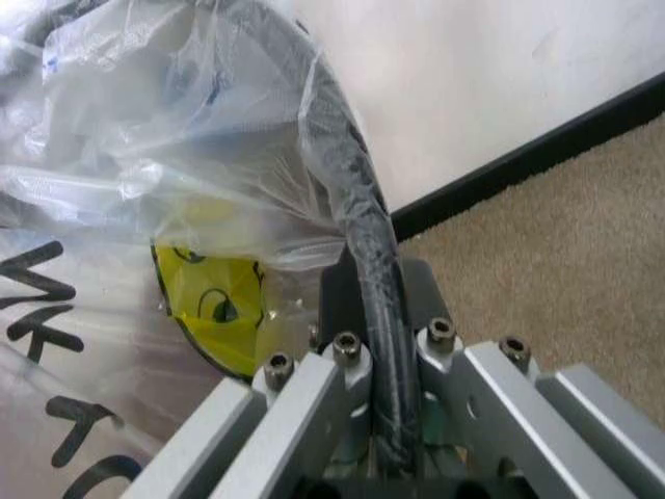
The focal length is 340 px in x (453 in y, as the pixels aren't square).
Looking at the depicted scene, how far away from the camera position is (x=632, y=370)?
354 mm

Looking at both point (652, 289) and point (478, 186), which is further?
point (478, 186)

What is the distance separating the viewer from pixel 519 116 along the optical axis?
0.46 m

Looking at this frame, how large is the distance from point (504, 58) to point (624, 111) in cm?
19.9

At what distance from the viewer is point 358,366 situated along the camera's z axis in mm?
88

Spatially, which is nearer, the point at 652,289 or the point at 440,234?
the point at 652,289

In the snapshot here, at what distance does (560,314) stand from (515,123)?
203mm

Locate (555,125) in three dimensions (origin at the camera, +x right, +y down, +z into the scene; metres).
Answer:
(0.322, -0.136, 0.472)

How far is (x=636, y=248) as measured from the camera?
1.333 ft

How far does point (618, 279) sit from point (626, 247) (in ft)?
0.12

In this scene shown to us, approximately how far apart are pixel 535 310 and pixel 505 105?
208 millimetres

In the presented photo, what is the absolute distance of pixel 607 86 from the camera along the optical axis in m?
0.45

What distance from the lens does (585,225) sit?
44.6 cm

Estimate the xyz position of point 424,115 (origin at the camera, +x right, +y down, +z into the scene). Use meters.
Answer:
(0.130, -0.140, 0.456)

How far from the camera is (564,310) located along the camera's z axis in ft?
1.35

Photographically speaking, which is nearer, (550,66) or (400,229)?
(550,66)

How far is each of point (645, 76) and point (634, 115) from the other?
4.0 cm

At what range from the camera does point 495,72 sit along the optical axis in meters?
0.43

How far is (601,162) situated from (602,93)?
2.85 inches

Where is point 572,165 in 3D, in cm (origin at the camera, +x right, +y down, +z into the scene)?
(35.8, -9.6, 48.9)

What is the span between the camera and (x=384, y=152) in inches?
19.15
